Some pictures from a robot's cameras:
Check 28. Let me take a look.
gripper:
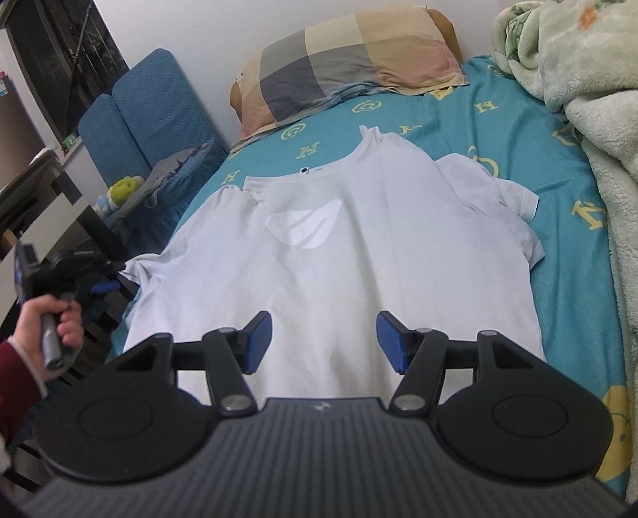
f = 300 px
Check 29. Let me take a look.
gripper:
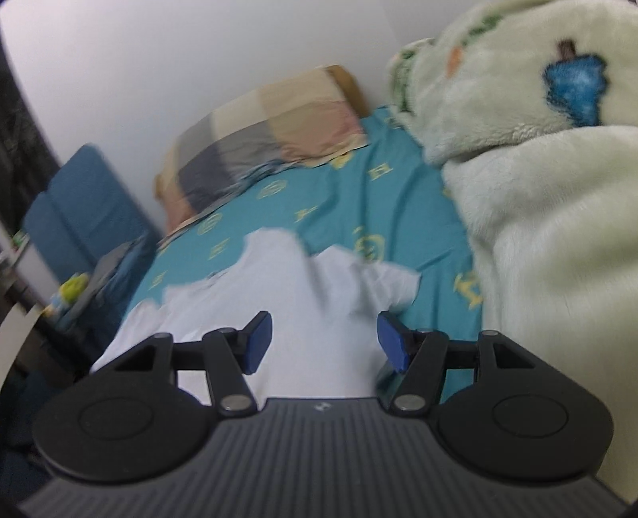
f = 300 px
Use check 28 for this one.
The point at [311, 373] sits 7.9 in from the camera.
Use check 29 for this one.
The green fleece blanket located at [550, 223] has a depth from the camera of 4.1 in.
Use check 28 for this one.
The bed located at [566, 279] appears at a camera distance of 7.4 in.
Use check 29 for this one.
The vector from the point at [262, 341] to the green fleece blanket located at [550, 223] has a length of 5.3 in.
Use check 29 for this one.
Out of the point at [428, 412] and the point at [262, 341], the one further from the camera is the point at [262, 341].
